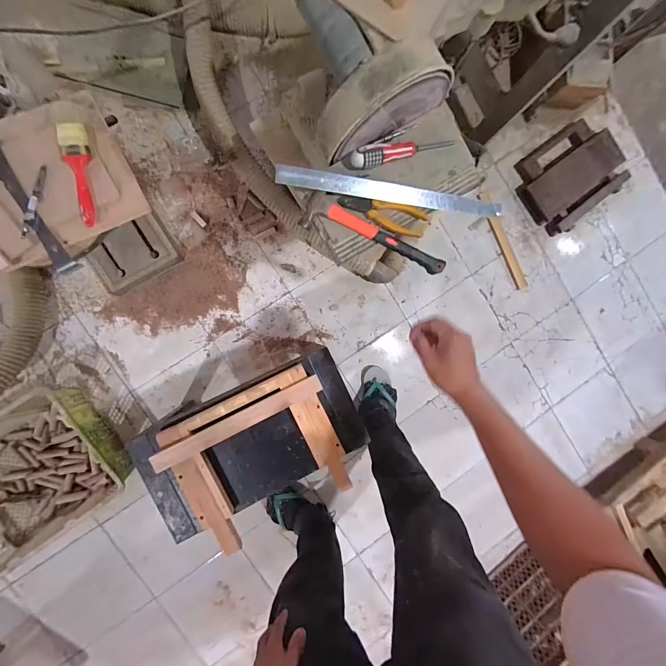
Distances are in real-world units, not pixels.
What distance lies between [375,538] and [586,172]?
155.6 cm

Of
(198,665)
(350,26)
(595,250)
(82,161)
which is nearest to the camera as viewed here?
(350,26)

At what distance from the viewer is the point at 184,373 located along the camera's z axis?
3.397ft

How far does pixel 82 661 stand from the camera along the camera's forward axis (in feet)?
3.346

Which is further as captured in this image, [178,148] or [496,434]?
[178,148]

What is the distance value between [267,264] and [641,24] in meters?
1.523

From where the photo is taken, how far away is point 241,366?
1.062 metres

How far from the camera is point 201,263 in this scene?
102.5 cm

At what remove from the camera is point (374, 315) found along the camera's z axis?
3.674ft

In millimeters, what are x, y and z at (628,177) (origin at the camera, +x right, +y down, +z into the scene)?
(1141, -602, 1236)

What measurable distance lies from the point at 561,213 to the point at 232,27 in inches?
50.93

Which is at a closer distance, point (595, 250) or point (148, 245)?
point (148, 245)

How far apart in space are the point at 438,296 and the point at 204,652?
4.765 ft

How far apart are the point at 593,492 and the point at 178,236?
169.0 centimetres

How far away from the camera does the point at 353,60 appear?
522 mm

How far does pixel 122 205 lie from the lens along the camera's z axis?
61.7 centimetres

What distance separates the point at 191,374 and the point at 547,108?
1559 mm

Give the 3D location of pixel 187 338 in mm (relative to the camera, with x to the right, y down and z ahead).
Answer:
(-470, 17, 1032)

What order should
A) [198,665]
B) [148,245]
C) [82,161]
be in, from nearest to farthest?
[82,161], [148,245], [198,665]

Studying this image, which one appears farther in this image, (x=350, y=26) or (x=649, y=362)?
(x=649, y=362)

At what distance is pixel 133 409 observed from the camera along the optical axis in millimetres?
1018

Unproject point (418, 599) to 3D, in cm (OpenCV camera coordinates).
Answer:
(13.4, 42.0, 50.3)

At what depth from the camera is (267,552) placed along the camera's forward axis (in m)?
1.089
